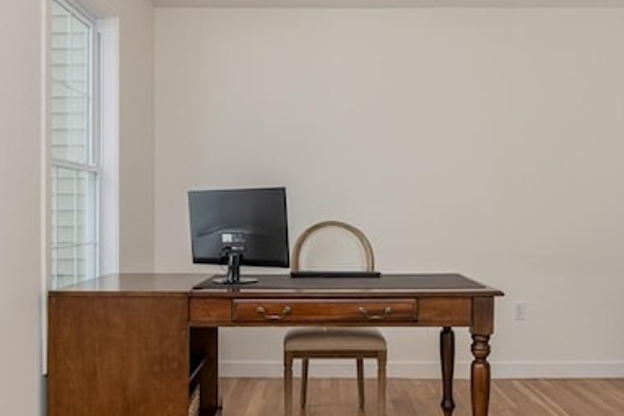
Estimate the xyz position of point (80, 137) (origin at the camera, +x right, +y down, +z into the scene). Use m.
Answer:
(-1.14, -0.35, 3.29)

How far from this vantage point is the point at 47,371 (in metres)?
2.46

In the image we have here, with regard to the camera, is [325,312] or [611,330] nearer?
[325,312]

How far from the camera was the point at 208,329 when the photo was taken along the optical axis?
318 cm

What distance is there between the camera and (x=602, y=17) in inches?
168

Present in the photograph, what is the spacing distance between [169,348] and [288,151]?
207cm

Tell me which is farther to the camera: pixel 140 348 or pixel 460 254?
pixel 460 254

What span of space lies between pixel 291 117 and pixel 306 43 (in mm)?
488

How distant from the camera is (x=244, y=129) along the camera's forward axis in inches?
169

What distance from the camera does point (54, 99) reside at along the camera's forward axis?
10.0ft

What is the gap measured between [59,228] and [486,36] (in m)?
2.85

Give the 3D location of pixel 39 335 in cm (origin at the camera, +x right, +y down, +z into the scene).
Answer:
(-102, 48, 247)

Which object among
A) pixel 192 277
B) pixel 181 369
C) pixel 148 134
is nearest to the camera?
pixel 181 369

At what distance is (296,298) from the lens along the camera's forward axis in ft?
8.27

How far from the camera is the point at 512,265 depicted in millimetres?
4253

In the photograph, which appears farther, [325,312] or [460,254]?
[460,254]

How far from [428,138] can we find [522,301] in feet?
3.98

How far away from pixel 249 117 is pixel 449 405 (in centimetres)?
217

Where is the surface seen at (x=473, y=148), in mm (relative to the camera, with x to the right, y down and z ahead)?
(1043, -381, 4271)

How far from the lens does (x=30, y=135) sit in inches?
96.6

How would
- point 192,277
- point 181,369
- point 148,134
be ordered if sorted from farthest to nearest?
point 148,134, point 192,277, point 181,369

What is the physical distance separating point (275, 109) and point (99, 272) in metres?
1.57

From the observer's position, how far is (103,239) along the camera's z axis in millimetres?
3442
